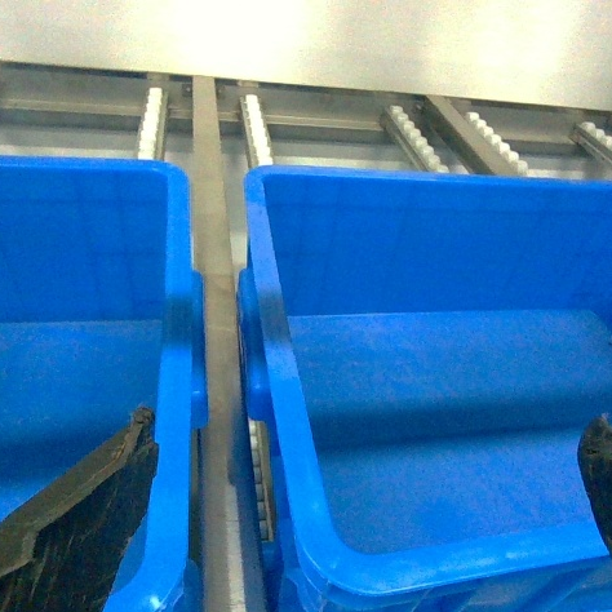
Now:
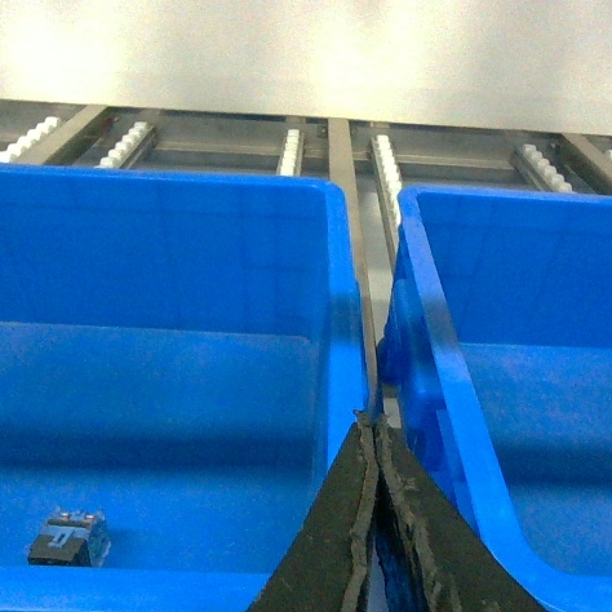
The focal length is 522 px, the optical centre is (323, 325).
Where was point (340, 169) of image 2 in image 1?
[204, 134]
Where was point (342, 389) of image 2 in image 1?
[171, 396]
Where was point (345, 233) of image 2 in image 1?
[185, 222]
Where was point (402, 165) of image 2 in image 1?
[272, 127]
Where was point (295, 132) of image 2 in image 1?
[156, 91]
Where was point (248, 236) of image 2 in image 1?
[90, 223]
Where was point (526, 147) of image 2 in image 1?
[393, 109]
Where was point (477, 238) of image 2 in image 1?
[328, 216]
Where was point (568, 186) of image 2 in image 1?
[430, 150]
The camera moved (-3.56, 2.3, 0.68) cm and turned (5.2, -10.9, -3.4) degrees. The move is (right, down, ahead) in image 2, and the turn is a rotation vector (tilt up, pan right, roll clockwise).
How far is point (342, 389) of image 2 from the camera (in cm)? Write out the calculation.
Same point in image 1: (171, 396)
Lens distortion: small
With the camera's turn undone = (171, 396) rotated by (-5.2, 10.9, 3.4) degrees = (268, 435)
Parallax in x = 268 - 342 = -74 px
Pixels from centre = 268 - 323 = -55 px
Depth = (focal length * move right - pixels from centre * move ahead) / parallax = (522 * (-3.56) - (-55) * 0.68) / (-74) = (-1858.32 - (-37.4)) / (-74) = -1820.92 / (-74) = 24.6 cm
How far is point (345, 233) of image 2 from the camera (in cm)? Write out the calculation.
Same point in image 1: (185, 222)
Lens distortion: small
With the camera's turn undone = (185, 222) rotated by (-5.2, 10.9, 3.4) degrees = (293, 268)
Parallax in x = 293 - 345 = -52 px
Pixels from centre = 293 - 323 = -30 px
Depth = (focal length * move right - pixels from centre * move ahead) / parallax = (522 * (-3.56) - (-30) * 0.68) / (-52) = (-1858.32 - (-20.4)) / (-52) = -1837.92 / (-52) = 35.3 cm
